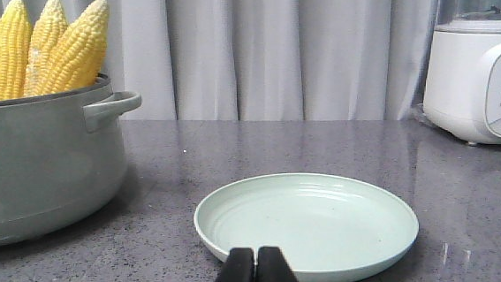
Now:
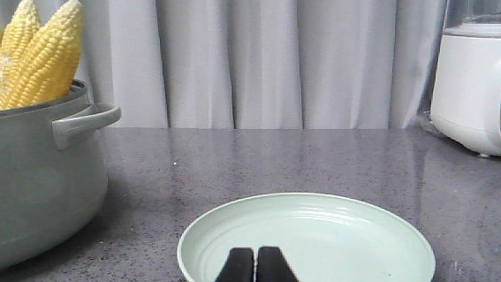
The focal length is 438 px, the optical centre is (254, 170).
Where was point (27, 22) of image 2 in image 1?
[55, 19]
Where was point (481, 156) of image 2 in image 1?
[469, 143]
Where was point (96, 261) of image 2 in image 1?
[121, 231]
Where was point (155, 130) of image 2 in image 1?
[165, 122]
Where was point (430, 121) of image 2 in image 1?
[423, 113]
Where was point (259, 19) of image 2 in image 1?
[262, 17]
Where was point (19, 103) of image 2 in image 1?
[53, 90]
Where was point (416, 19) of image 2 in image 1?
[410, 16]
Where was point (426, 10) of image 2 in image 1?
[419, 8]
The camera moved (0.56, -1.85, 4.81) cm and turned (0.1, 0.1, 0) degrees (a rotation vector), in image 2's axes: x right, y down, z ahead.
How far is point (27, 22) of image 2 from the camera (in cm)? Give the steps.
In image 1: (55, 19)
Lens distortion: small
Without the rotation = (55, 19) rotated by (-0.1, -0.1, 0) degrees = (54, 20)
Parallax in x = 54 - 27 = 27 px
Pixels from centre = 54 - 254 = -200 px
Depth = (focal length × move right - pixels from centre × move ahead) / parallax = (438 × 0.56 - (-200) × 4.81) / 27 = (245.28 - (-962)) / 27 = 1207.28 / 27 = 44.7 cm
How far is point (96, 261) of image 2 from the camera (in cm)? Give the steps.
In image 1: (121, 231)
Lens distortion: small
Without the rotation = (121, 231) rotated by (-0.1, -0.1, 0) degrees = (120, 232)
Parallax in y = 232 - 261 = -29 px
Pixels from centre = 232 - 170 = 62 px
Depth = (focal length × move down - pixels from centre × move ahead) / parallax = (438 × (-1.85) - 62 × 4.81) / (-29) = (-810.3 - 298.22) / (-29) = -1108.52 / (-29) = 38.2 cm
